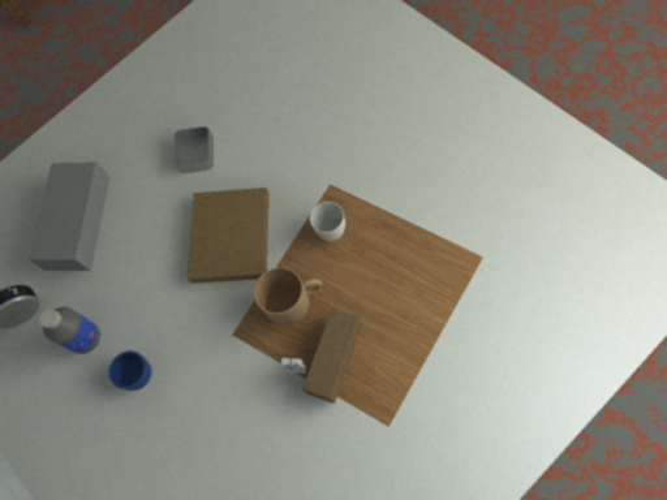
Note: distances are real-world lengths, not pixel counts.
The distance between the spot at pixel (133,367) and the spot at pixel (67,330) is 13.0 centimeters.
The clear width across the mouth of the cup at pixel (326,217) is 5.6 centimeters.
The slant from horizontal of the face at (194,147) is 0°.
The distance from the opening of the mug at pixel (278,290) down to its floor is 6.7 centimeters.
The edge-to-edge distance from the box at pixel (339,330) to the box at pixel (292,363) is 1.2 centimeters.
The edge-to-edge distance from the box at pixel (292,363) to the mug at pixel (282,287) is 7.2 centimeters.
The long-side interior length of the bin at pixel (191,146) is 7.7 centimeters.
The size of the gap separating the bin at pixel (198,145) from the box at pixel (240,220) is 5.8 centimeters.
